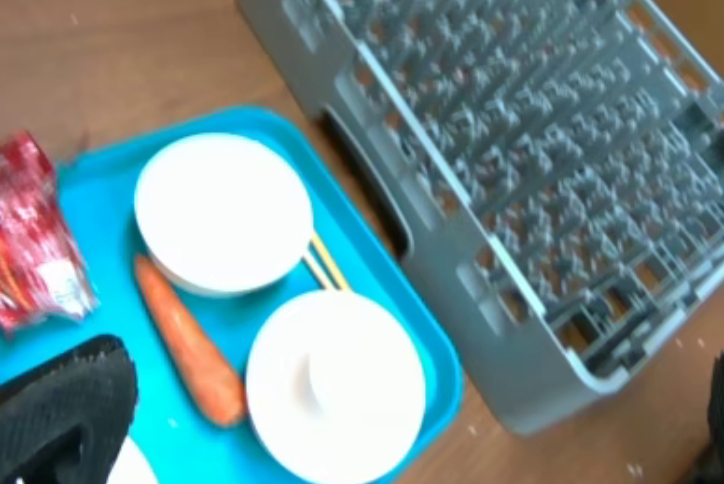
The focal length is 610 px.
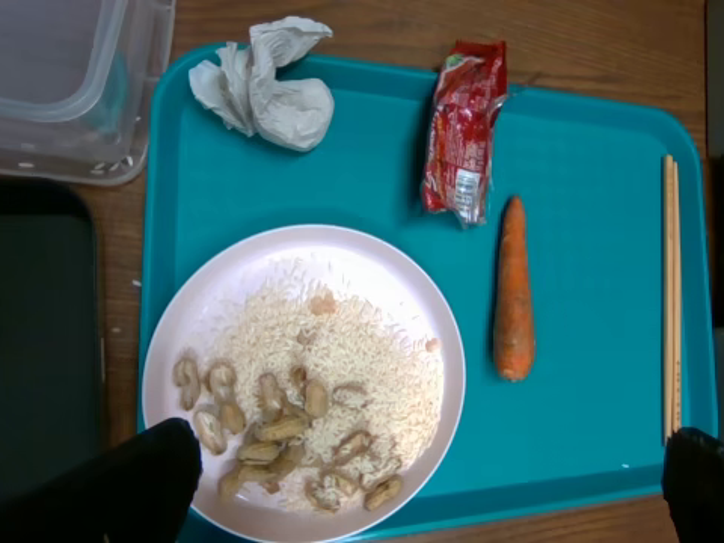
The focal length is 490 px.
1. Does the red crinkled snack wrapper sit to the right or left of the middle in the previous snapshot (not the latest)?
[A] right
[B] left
B
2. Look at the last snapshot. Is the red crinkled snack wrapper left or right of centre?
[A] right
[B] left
A
